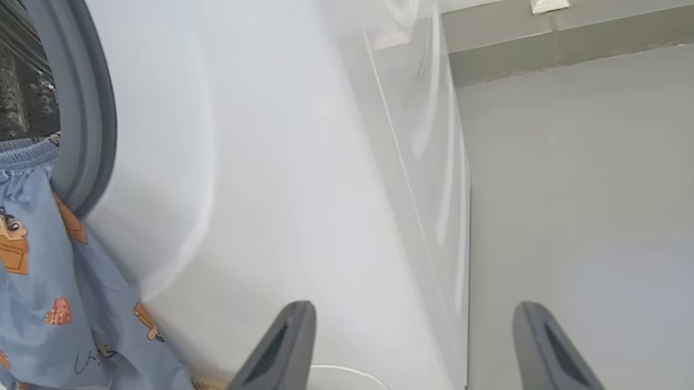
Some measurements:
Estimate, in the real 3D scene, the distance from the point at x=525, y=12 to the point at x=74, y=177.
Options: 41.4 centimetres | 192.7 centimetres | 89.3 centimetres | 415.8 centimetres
89.3 centimetres
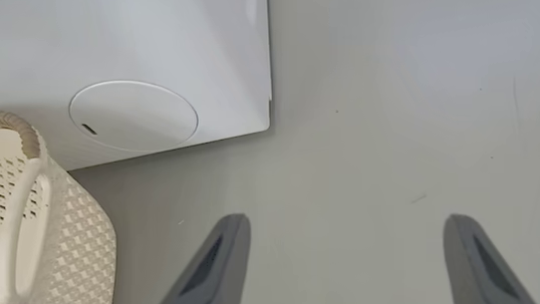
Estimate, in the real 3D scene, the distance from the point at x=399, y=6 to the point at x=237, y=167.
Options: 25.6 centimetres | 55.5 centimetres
25.6 centimetres
